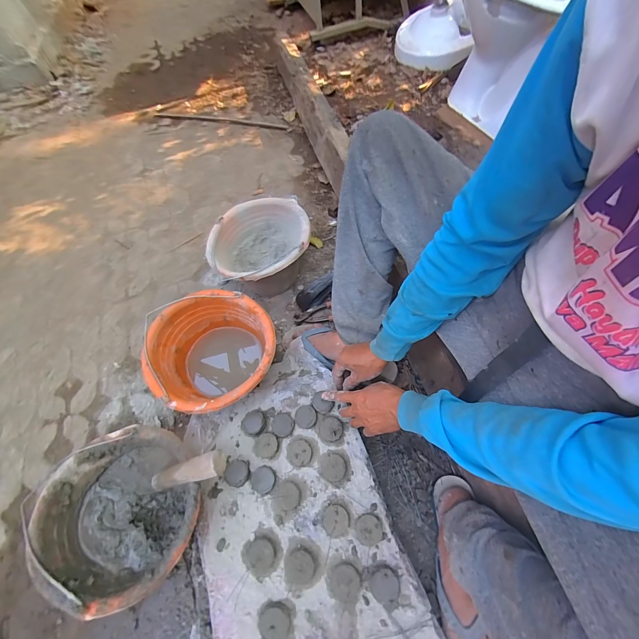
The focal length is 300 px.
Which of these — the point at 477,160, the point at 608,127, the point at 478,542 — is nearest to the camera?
the point at 608,127

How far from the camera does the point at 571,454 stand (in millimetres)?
267

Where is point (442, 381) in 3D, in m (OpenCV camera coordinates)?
(0.245, 0.124, 0.593)

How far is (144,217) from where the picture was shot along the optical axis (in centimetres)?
102.7

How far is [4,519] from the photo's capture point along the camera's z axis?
594 mm

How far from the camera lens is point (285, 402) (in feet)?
2.015

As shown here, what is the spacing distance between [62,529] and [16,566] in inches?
8.65

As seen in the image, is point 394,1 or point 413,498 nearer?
point 413,498

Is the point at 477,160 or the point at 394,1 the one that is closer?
the point at 477,160

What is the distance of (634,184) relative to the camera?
215mm

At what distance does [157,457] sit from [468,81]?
1.506 meters

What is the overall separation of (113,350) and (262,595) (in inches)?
25.58

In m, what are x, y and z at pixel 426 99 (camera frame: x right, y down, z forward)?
(0.443, -0.912, 1.234)

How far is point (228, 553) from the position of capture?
497 mm

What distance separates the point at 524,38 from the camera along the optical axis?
87.9 centimetres

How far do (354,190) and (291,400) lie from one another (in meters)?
0.424

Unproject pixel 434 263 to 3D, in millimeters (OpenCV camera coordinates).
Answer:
(162, -78, 418)

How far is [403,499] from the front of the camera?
0.578m

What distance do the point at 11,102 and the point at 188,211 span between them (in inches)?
52.72

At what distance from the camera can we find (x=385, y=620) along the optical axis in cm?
44.6

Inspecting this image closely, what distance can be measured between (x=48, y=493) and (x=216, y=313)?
16.14 inches

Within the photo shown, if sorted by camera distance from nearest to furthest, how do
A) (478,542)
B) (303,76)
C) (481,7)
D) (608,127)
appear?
(608,127) < (478,542) < (481,7) < (303,76)

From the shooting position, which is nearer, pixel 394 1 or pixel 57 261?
pixel 57 261
